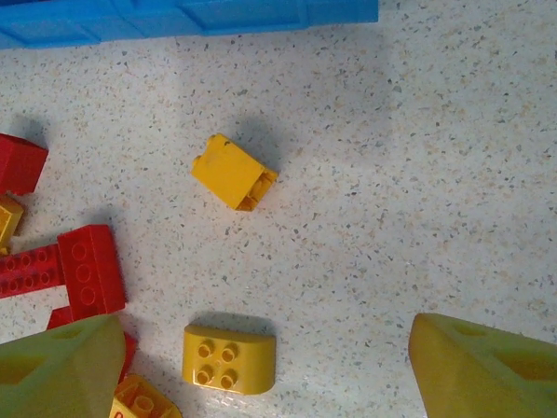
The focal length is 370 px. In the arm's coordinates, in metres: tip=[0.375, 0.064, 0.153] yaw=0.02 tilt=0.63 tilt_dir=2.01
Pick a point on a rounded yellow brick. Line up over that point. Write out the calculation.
Rounded yellow brick: pixel (230, 359)
Where the gripper would land: (329, 277)
Gap right in the image: about -0.058 m
Gap up in the image: about -0.049 m
Image right, in the arm's axes = (cos(yaw), sin(yaw)) = (cos(0.02), sin(0.02)) = (1.000, 0.020)
Image up, in the arm's axes = (-sin(yaw), cos(yaw)) = (-0.020, 1.000)
Move = gap right * image right + gap up * image up = -0.058 * (1.000, 0.020) + (-0.049) * (-0.020, 1.000) = (-0.057, -0.050) m
Target = tip + move = (0.375, 0.064) + (-0.057, -0.050) = (0.318, 0.014) m
Length of the move = sqrt((-0.057)^2 + (-0.050)^2) = 0.076 m
Already lined up (within 0.02 m)? 0.076 >= 0.02, so no
